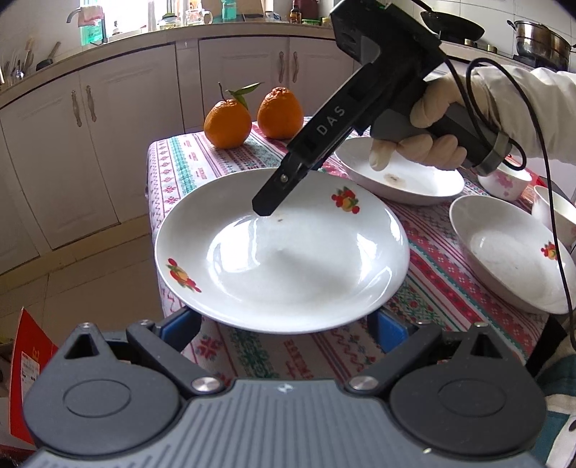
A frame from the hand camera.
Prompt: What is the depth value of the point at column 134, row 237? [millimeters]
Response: approx. 1080 millimeters

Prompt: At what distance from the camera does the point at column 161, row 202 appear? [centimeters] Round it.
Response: approx. 29 centimeters

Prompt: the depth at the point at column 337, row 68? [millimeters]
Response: approx. 1078 millimeters

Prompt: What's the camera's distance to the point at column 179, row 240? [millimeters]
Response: approx. 176 millimeters

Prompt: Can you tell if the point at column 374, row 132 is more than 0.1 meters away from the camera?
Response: yes

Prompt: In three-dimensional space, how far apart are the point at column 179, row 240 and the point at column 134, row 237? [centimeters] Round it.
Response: approx. 109 centimeters

